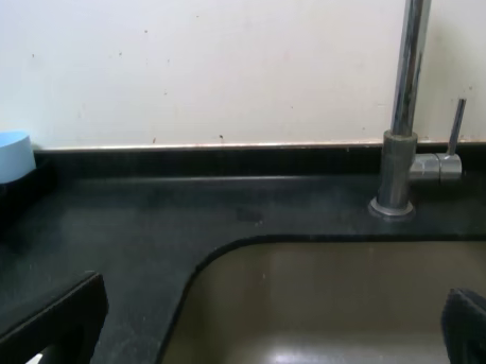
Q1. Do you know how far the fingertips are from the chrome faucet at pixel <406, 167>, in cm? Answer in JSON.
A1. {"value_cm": 31.9}

